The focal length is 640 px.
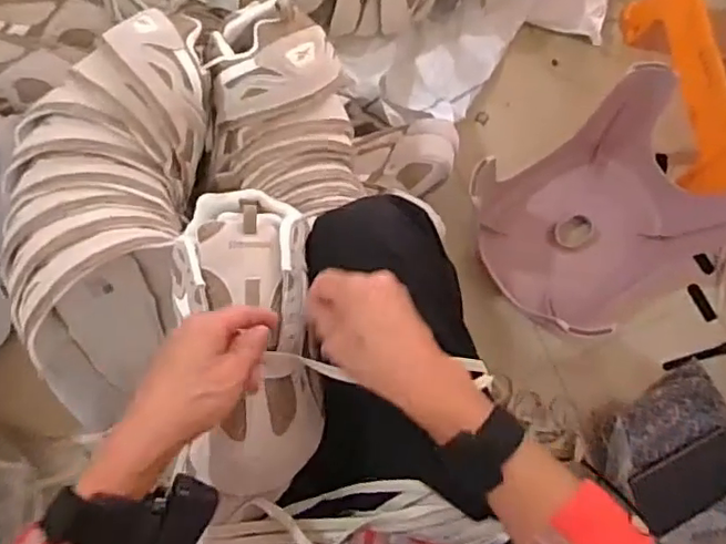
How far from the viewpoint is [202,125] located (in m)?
0.667

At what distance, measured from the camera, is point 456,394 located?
40.5 centimetres

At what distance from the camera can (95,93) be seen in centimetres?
60.7

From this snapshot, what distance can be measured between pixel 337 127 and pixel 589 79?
522 millimetres

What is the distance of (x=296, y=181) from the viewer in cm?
66.2

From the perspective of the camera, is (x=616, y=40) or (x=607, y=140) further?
(x=616, y=40)

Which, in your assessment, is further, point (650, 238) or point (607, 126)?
point (650, 238)

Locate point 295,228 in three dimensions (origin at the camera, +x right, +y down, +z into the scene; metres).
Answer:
(-0.054, -0.035, 0.517)

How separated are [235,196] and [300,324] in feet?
0.431

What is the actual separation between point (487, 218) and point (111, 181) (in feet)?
1.808

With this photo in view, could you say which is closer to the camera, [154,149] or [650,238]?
[154,149]

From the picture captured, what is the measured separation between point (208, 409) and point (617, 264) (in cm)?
73.6

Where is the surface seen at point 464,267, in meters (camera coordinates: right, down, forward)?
(0.143, -0.007, 0.909)

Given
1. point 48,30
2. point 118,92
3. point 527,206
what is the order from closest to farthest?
1. point 118,92
2. point 48,30
3. point 527,206

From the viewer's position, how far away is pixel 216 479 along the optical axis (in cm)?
47.2

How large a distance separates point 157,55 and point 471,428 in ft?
1.472

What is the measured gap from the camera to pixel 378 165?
0.824 meters

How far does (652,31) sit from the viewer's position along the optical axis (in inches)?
37.71

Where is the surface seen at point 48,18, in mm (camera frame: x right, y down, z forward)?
(-411, -332, 827)

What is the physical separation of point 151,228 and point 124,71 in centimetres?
15.4

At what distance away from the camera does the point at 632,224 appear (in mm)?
948

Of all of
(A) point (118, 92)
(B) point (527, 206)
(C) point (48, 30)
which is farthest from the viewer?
(B) point (527, 206)

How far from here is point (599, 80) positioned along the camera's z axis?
1018 mm
